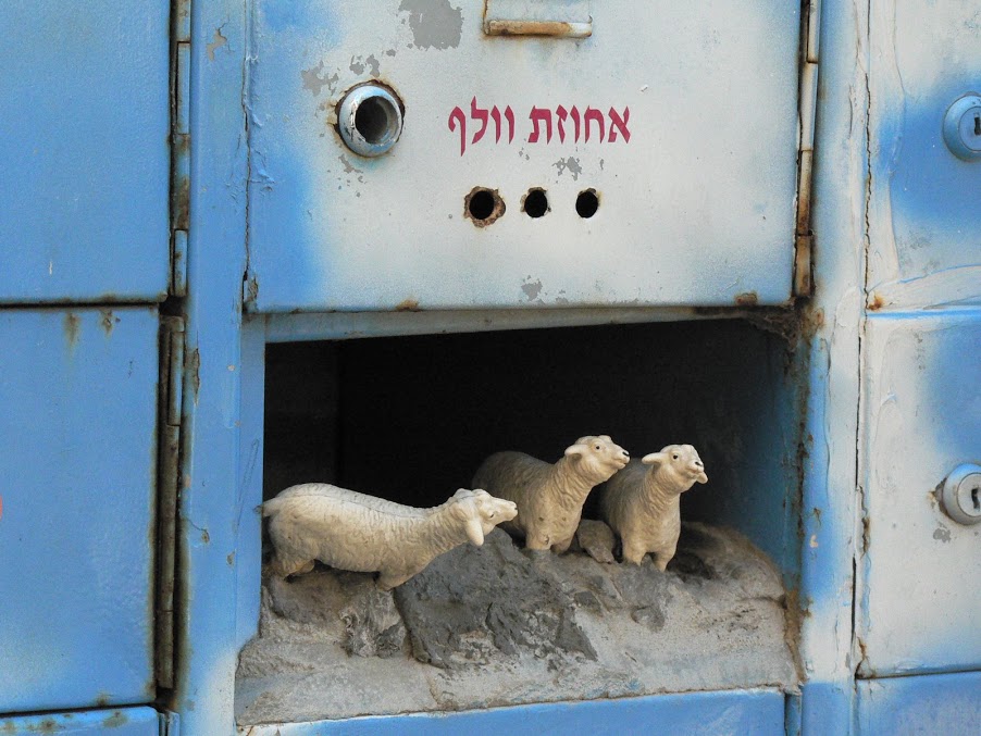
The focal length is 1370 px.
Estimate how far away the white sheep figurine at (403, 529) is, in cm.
213.1
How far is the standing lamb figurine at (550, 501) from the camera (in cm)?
240.4
